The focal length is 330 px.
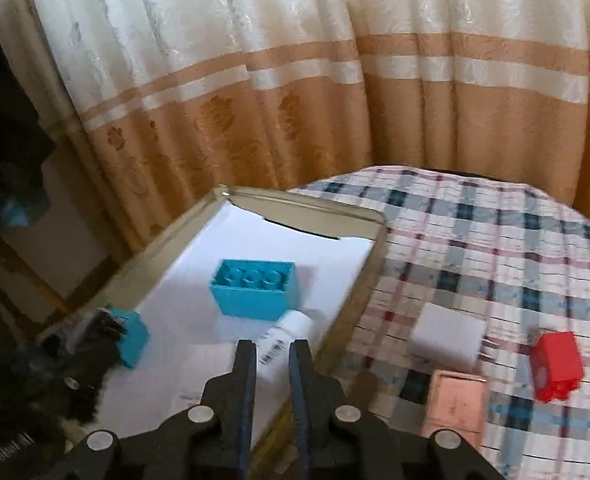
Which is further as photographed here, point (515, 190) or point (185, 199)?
point (185, 199)

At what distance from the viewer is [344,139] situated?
52.0cm

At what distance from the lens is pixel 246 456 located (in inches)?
2.70

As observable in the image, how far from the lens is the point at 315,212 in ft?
1.072

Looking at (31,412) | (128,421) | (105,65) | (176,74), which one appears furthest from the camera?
(105,65)

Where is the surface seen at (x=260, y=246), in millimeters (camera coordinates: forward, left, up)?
(337, 35, -7)

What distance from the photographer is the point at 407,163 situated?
1.558ft

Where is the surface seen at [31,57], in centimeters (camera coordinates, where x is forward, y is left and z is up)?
(65.7, 79.7, 60.1)

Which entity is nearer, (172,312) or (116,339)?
(116,339)

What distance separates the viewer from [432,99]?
0.390 m

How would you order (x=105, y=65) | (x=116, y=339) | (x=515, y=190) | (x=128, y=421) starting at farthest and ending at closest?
(x=105, y=65)
(x=515, y=190)
(x=128, y=421)
(x=116, y=339)

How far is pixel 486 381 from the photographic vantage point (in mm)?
176

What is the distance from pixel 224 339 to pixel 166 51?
543 mm

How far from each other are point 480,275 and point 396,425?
0.158 metres

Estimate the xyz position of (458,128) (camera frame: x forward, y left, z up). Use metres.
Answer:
(0.390, -0.223, 0.153)

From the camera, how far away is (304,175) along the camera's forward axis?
589mm

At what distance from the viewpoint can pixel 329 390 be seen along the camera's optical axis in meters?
0.090

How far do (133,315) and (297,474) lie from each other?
18.1cm

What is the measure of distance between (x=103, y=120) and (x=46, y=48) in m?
0.346

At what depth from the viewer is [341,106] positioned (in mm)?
473

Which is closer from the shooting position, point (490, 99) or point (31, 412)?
point (31, 412)

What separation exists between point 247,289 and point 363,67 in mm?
372

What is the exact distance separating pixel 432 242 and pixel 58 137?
115.6cm
